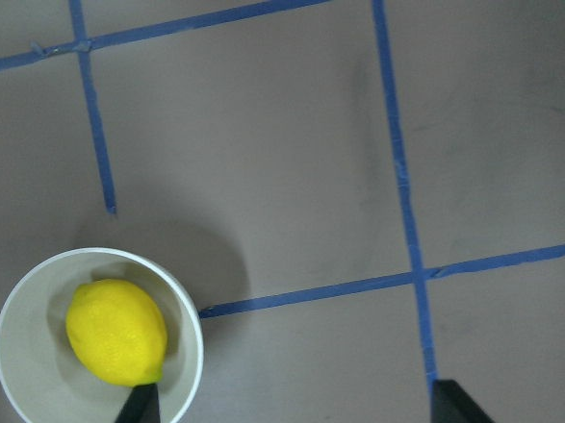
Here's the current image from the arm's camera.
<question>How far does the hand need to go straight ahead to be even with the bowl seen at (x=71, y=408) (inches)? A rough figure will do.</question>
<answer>7</answer>
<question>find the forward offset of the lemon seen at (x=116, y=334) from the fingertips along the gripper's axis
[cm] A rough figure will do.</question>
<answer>17</answer>
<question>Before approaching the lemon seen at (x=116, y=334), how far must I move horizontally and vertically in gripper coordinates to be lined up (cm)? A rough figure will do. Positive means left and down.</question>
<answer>12, 4</answer>
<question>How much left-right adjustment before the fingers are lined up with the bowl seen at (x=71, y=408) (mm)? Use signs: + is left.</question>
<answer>161</answer>
